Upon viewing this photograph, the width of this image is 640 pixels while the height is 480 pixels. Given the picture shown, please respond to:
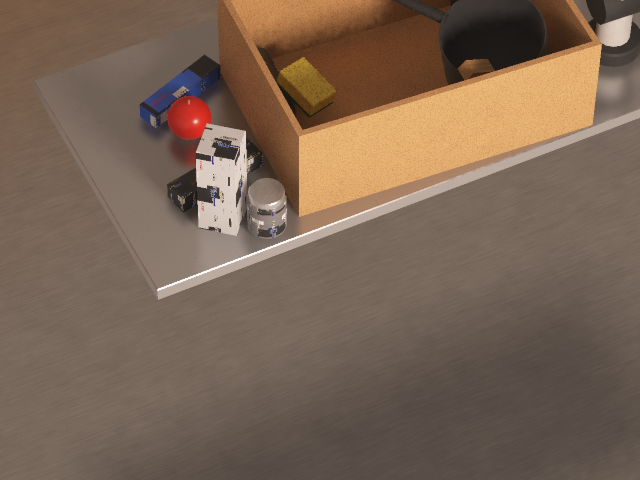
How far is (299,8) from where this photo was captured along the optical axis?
542.3 cm

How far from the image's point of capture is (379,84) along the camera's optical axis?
545.4 centimetres

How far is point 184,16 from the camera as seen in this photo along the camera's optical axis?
6.51 m

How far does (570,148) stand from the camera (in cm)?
625.8

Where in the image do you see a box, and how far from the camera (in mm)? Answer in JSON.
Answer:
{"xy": [180, 88], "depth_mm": 5399}

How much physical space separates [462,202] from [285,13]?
89.8cm

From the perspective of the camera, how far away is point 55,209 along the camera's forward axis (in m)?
6.14

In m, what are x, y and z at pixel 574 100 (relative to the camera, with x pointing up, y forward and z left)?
(0.260, 5.317, -0.474)

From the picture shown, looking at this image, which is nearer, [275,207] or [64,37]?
[275,207]

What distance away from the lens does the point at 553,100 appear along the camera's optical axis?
5291 mm

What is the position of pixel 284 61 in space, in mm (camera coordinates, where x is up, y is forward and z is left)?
(343, 5492, 68)

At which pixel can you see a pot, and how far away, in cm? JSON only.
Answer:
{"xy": [486, 32], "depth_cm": 540.6}

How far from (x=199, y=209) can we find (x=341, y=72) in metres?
0.47

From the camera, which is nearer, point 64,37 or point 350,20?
point 350,20

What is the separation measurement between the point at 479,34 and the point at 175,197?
0.67 m

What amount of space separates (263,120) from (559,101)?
0.55 m

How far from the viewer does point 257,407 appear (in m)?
5.80

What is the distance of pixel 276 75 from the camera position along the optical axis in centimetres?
539.1
